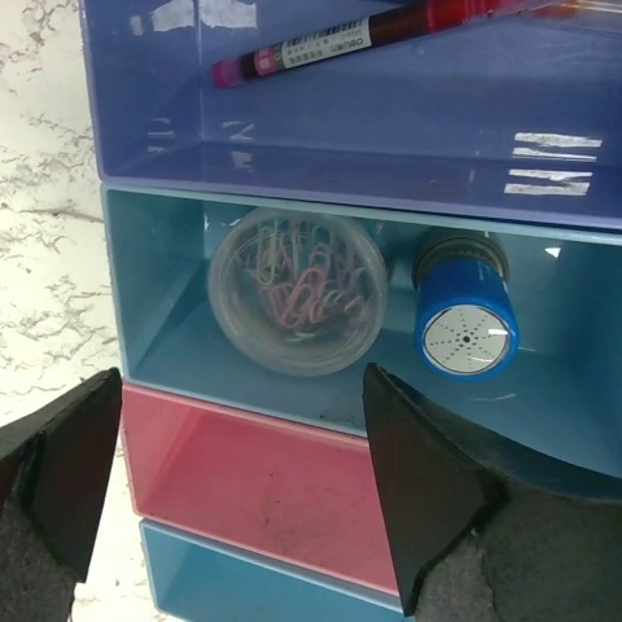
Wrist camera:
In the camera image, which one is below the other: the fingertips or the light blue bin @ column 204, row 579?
The light blue bin @ column 204, row 579 appears below the fingertips in the camera image.

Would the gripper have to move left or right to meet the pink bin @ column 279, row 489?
Right, no doubt.

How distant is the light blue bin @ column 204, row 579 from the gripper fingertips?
Approximately 175 millimetres.

